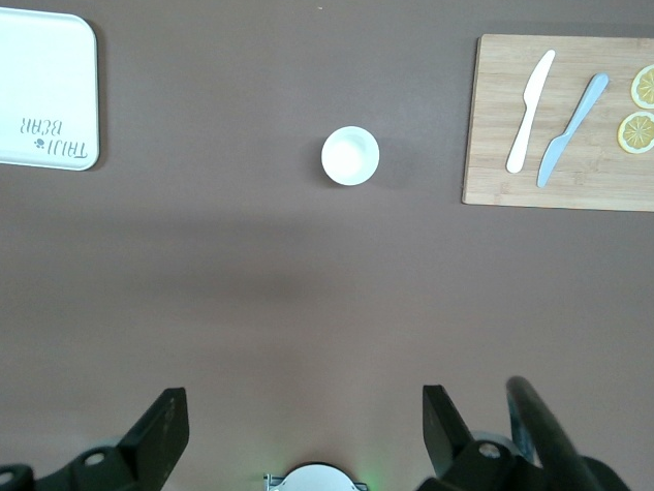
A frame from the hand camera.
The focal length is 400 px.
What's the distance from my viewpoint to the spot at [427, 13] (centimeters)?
56.0 cm
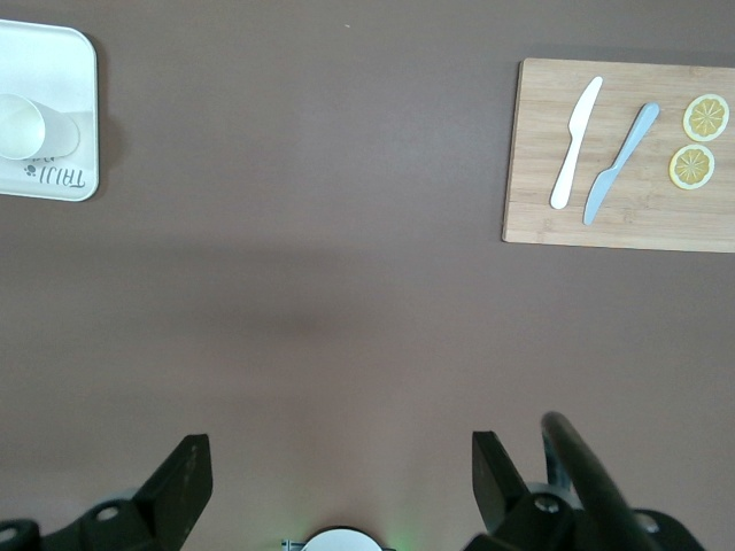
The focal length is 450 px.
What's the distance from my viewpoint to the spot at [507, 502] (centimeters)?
11.2 cm
